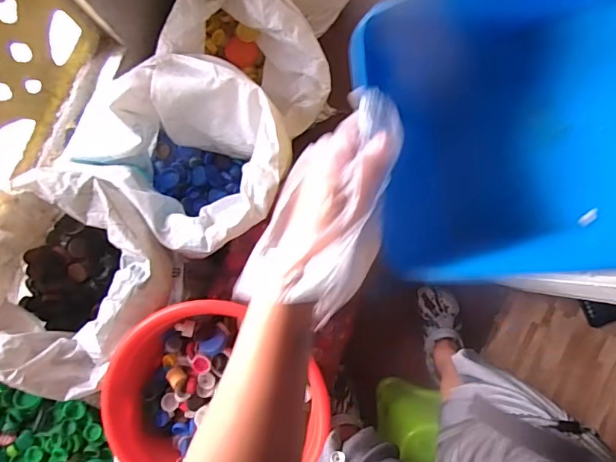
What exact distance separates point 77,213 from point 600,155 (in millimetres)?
797

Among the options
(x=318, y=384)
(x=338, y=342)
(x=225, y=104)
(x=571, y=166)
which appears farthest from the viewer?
(x=338, y=342)

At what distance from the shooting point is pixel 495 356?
1124 mm

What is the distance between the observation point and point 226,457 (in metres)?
0.283

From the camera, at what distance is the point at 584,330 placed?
3.637ft

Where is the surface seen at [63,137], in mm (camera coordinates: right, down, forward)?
(-535, -203, 1007)

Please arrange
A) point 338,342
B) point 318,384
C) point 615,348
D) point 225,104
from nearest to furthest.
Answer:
1. point 318,384
2. point 225,104
3. point 338,342
4. point 615,348

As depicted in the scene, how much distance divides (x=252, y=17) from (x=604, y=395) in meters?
1.168

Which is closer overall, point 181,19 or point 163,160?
point 181,19

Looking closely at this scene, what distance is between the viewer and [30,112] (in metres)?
0.908

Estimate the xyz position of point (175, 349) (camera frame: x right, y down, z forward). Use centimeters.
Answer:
(-24.7, 22.2, 85.1)

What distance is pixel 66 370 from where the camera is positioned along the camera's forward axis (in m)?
0.776

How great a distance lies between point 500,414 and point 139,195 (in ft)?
2.221

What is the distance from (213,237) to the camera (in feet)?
2.641

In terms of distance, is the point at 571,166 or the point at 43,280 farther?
the point at 43,280

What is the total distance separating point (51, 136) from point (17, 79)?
16.3 centimetres

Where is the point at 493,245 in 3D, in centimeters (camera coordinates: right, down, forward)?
(15.2, 1.2, 37.8)

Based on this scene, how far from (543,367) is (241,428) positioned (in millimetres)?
1053

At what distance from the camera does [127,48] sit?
98.5 centimetres

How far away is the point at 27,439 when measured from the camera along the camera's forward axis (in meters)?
0.858

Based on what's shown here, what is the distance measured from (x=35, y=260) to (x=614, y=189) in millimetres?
927

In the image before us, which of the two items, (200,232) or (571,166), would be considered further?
(200,232)

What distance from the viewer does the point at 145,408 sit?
83.4 cm
